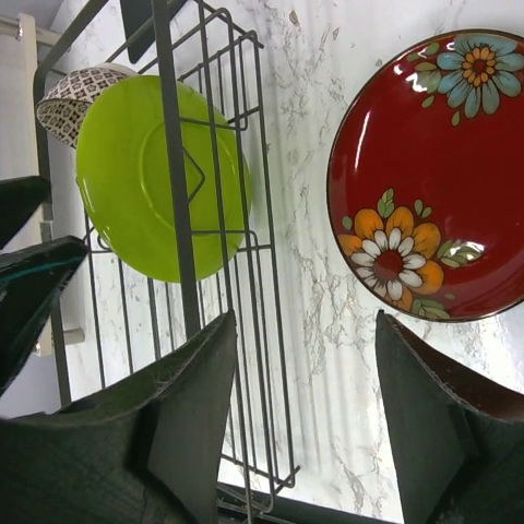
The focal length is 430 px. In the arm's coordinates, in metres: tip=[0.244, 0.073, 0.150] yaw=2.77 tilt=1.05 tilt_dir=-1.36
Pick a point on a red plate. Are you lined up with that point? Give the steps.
Red plate: at (464, 164)
Going straight down, the gripper lands at: (462, 290)
Offset right in the image ≈ -0.001 m
Offset up in the image ≈ 0.072 m
Image right, in the arm's axes = (cos(yaw), sin(yaw)) = (cos(2.77), sin(2.77)) = (-0.932, 0.363)
Image up, in the arm's axes = (-sin(yaw), cos(yaw)) = (-0.363, -0.932)
Move = offset right × image right + offset up × image up = -0.001 × (-0.932, 0.363) + 0.072 × (-0.363, -0.932) = (-0.025, -0.067) m
Target = tip + move = (0.244, 0.073) + (-0.025, -0.067) = (0.219, 0.006) m
Length of the move = √((-0.025)² + (-0.067)²) = 0.072 m
Lined up (within 0.02 m)? 0.072 ≥ 0.02, so no
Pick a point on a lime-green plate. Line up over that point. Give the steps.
Lime-green plate: at (122, 169)
Going straight down, the gripper lands at: (462, 290)
Offset right in the image ≈ -0.170 m
Offset up in the image ≈ 0.073 m
Image right, in the arm's axes = (cos(yaw), sin(yaw)) = (cos(2.77), sin(2.77)) = (-0.932, 0.363)
Image up, in the arm's axes = (-sin(yaw), cos(yaw)) = (-0.363, -0.932)
Move = offset right × image right + offset up × image up = -0.170 × (-0.932, 0.363) + 0.073 × (-0.363, -0.932) = (0.132, -0.130) m
Target = tip + move = (0.244, 0.073) + (0.132, -0.130) = (0.376, -0.057) m
Length of the move = √(0.132² + (-0.130)²) = 0.185 m
Lined up already (within 0.02 m)? 0.185 ≥ 0.02, so no
